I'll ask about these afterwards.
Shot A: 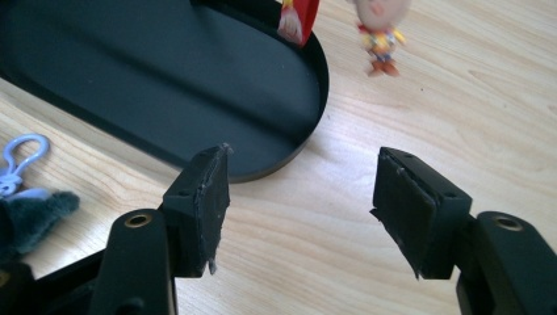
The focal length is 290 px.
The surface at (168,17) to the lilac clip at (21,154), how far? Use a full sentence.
distance from the surface at (168,17) to the lilac clip at (21,154) is roughly 16.1 cm
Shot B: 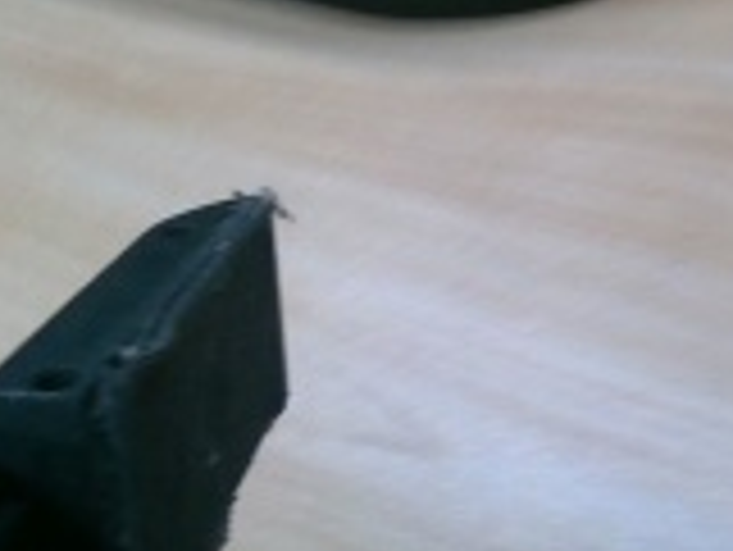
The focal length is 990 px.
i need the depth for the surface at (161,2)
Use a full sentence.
The depth at the surface at (161,2) is 25.6 cm.
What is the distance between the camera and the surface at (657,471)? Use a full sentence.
The distance from the camera to the surface at (657,471) is 14.9 cm.
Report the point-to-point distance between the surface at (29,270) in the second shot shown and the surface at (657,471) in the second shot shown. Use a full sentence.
The surface at (29,270) in the second shot shown and the surface at (657,471) in the second shot shown are 12.5 cm apart.
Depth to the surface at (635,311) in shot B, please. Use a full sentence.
The surface at (635,311) in shot B appears at a camera distance of 16.8 cm.
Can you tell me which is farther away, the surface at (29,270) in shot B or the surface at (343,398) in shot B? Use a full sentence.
When the surface at (29,270) in shot B and the surface at (343,398) in shot B are compared by camera distance, the farther is the surface at (29,270) in shot B.
